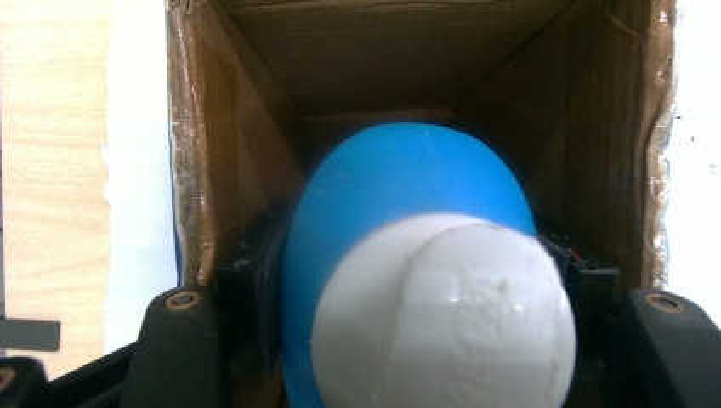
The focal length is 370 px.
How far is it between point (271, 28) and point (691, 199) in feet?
0.924

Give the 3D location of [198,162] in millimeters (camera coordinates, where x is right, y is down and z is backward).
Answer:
(-35, -9, -78)

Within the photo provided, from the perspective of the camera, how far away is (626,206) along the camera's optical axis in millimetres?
81

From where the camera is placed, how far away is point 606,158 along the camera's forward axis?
0.287 feet

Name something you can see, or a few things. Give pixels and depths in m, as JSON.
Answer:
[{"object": "box", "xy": [255, 128], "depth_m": 0.103}]

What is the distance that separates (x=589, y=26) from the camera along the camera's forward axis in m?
0.093

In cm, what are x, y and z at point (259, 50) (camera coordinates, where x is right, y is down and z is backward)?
(-3.3, -5.0, -12.0)

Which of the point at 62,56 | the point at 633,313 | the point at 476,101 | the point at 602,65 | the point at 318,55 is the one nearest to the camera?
the point at 633,313

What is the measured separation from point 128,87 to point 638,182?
0.916 feet

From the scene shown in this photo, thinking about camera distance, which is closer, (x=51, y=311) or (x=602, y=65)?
(x=602, y=65)

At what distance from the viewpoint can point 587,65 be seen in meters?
0.094

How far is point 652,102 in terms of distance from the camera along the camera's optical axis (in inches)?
2.95

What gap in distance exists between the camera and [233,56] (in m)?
0.101

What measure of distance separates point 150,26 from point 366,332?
0.880 ft

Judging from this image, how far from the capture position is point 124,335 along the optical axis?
25.2cm

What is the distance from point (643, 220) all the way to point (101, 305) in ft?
1.015

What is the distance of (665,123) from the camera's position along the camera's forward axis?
74 mm

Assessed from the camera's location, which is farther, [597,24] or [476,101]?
[476,101]
